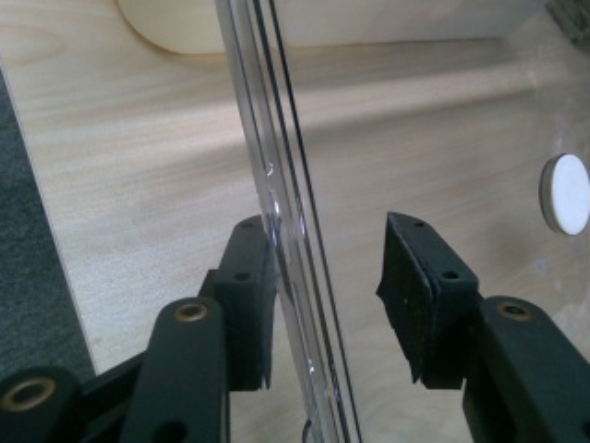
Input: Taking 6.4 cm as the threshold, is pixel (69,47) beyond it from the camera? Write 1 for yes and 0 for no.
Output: 1
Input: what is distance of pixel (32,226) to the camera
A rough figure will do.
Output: The depth is 71 cm.
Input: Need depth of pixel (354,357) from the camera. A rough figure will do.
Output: Pixel (354,357) sits about 15 cm away.
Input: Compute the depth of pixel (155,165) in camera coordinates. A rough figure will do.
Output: Close to 15 cm.
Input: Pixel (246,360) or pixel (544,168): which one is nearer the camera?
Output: Pixel (246,360), by the look of it.
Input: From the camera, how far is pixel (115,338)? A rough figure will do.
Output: Pixel (115,338) sits about 12 cm away.
